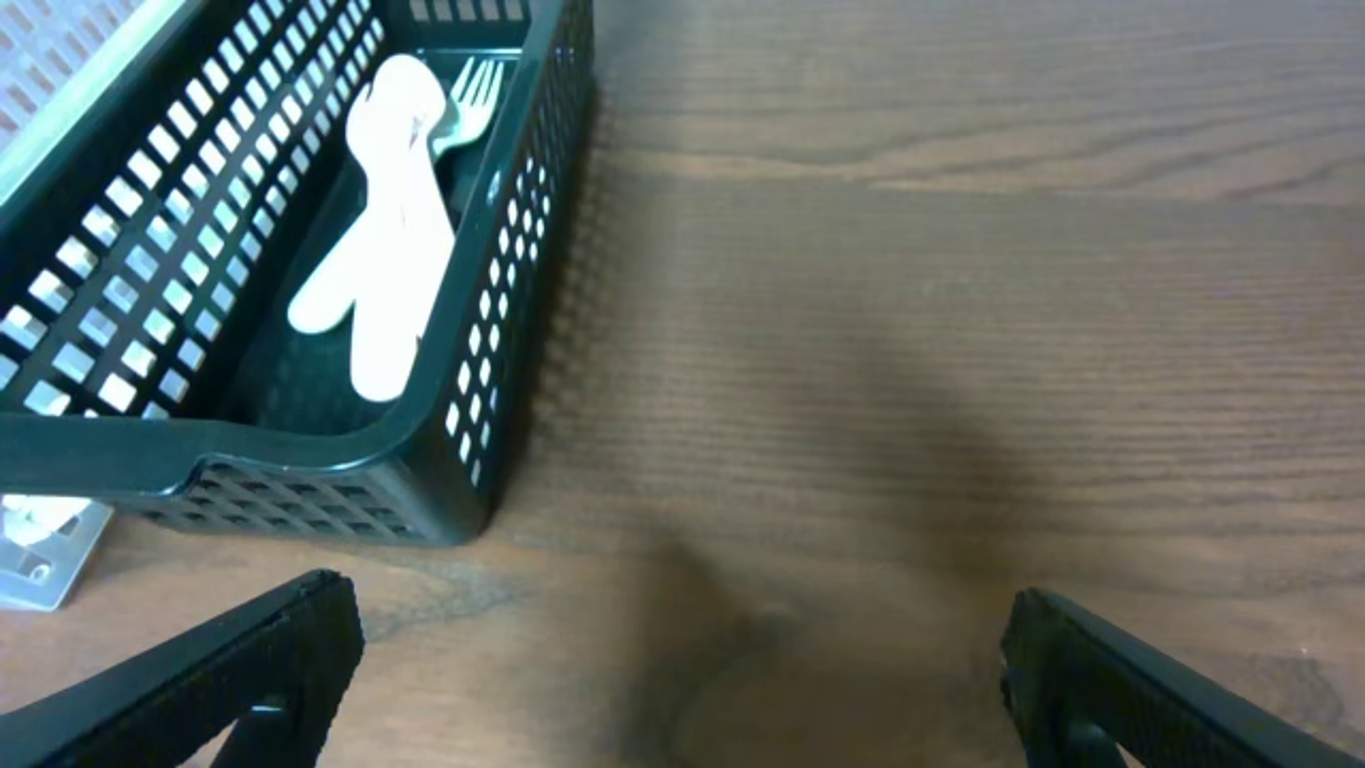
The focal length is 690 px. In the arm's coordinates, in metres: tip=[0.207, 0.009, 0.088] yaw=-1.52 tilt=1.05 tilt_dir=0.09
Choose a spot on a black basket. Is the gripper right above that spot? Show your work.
Black basket: pixel (186, 203)
Spot straight below the gripper: (703, 745)
Offset right in the picture ~ -0.165 m
Offset up in the picture ~ 0.150 m
Picture right, in the arm's axes = (cos(yaw), sin(yaw)) = (cos(-1.52), sin(-1.52)) = (0.051, -0.999)
Picture up, in the arm's axes = (-sin(yaw), cos(yaw)) = (0.999, 0.051)
Move = offset right * picture right + offset up * picture up = -0.165 * (0.051, -0.999) + 0.150 * (0.999, 0.051) = (0.141, 0.172) m
Target = tip + move = (0.207, 0.009) + (0.141, 0.172) = (0.348, 0.181) m
Length of the move = sqrt(0.141**2 + 0.172**2) = 0.222 m
Lined up (within 0.02 m)? 0.222 >= 0.02, so no
